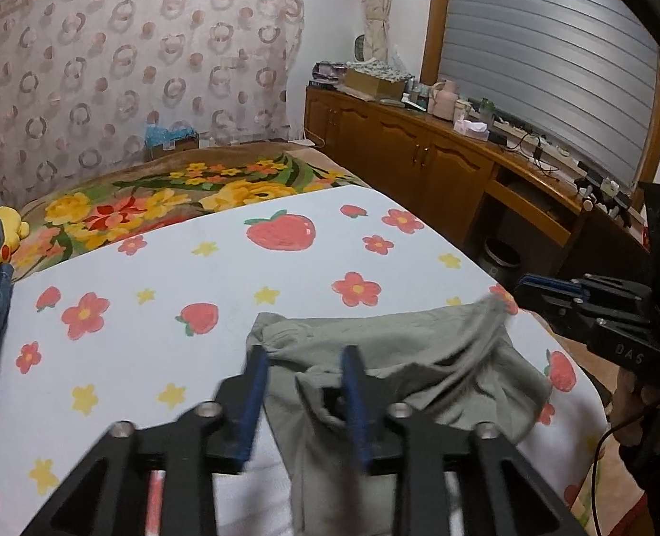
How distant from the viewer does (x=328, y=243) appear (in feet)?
1.02

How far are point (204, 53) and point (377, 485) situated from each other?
6.659ft

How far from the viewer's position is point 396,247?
0.32 meters

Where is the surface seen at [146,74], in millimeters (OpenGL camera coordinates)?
(-1038, 1174, -1209)

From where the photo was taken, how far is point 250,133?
6.042ft

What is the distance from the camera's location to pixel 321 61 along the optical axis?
1.75m

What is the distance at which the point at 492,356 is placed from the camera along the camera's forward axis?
0.19m

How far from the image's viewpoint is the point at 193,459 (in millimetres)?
53

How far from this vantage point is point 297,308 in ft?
0.78

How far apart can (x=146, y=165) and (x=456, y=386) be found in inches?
51.63

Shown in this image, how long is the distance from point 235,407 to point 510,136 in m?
1.66

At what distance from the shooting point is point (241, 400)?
81 millimetres

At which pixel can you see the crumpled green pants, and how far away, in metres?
[413,372], 0.158 metres

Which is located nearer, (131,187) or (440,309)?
(440,309)

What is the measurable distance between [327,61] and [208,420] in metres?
2.25

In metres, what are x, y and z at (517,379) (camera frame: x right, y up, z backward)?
(0.141, -0.079, -0.175)

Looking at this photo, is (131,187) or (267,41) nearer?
(131,187)

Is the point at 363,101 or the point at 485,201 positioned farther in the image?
the point at 363,101
